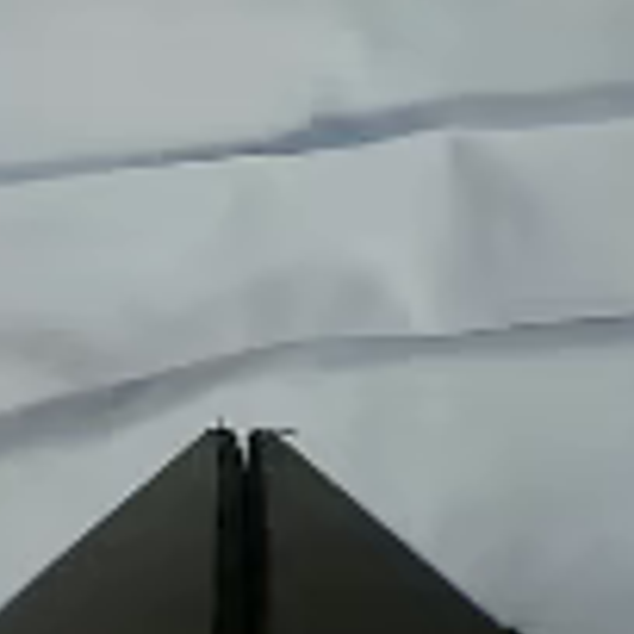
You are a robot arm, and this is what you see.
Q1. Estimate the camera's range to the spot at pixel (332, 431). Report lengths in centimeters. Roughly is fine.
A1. 29 centimetres

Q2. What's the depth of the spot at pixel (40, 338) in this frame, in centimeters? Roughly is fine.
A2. 26 centimetres

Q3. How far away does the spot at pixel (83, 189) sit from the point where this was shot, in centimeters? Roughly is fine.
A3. 26 centimetres

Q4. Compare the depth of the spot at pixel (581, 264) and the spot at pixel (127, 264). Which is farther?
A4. the spot at pixel (581, 264)

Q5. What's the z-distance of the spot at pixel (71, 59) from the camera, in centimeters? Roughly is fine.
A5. 25 centimetres

